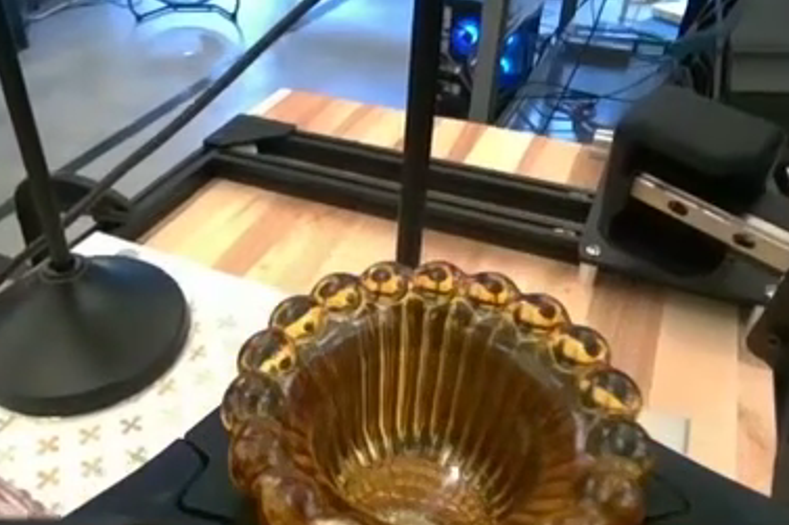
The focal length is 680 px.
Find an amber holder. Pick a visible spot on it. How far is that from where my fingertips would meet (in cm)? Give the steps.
Where the fingertips would meet: pixel (396, 391), depth ≈ 11.0 cm
Amber holder: pixel (432, 436), depth ≈ 9.3 cm
Ahead = object depth - fingertip depth = 9.3 - 11.0 = -1.7 cm
Right of the fingertips ≈ 0.3 cm
Down from the fingertips ≈ 0.3 cm
Straight-line distance = √(ahead² + right² + down²) = √((-1.7)² + 0.3² + 0.3²) = 1.8 cm
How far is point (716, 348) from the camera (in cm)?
42.5
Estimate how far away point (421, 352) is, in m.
0.091
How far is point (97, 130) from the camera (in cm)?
274.3
